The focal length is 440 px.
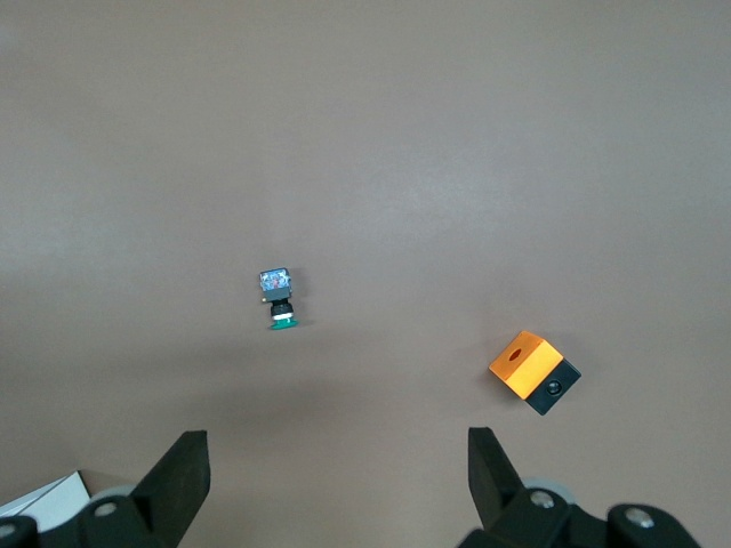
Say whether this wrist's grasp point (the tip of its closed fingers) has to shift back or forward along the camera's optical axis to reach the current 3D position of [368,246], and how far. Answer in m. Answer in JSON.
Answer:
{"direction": "forward", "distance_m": 0.439}

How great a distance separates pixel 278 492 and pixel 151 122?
54.0 cm

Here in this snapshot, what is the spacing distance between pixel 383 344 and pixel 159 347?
309 mm

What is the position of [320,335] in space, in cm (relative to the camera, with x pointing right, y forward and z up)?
(-6.6, 60.9, -8.2)

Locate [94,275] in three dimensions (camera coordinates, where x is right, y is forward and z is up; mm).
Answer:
(-376, 602, 0)

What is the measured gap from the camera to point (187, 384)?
2.002 feet

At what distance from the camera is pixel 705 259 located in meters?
0.607

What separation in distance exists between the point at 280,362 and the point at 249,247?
0.538 feet

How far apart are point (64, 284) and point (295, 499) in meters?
0.438

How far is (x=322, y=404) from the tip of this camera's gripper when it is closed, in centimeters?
47.0

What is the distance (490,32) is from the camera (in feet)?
1.923

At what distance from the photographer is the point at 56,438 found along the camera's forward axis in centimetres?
61.1

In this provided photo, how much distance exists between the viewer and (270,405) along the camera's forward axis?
614 mm

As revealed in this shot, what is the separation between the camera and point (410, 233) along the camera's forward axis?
0.602 m

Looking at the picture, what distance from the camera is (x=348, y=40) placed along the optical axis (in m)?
0.586

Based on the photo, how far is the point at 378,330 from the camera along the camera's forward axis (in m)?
0.610

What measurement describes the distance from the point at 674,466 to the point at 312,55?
2.512ft

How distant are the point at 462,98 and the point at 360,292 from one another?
0.969 ft

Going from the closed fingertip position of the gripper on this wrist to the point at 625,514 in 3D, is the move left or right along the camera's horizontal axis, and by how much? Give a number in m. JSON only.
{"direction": "right", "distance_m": 0.068}

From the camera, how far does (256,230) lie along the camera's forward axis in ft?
1.970

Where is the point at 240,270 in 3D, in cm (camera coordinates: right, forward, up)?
(-17.4, 60.3, 0.8)

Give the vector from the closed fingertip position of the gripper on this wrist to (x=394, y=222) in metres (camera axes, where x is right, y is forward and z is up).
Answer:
(0.047, 0.437, 0.133)
